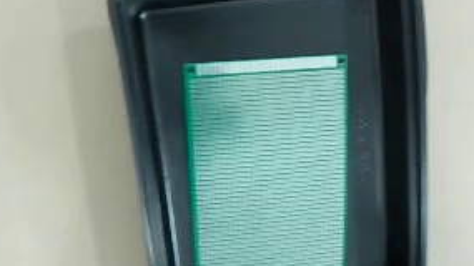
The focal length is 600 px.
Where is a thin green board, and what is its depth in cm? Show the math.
Position in the image: (270, 117)
Endpoints: (189, 178), (345, 169)
Size in the image = sqrt((345 - 189)^2 + (178 - 169)^2) = 156 px
Real size ≈ 7.9 cm
Distance from the camera = focal length * real size / size in the image = 600 * 7.9 / 156 = 30.4 cm
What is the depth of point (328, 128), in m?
0.286
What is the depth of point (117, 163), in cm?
29.2
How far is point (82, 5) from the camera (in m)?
0.272
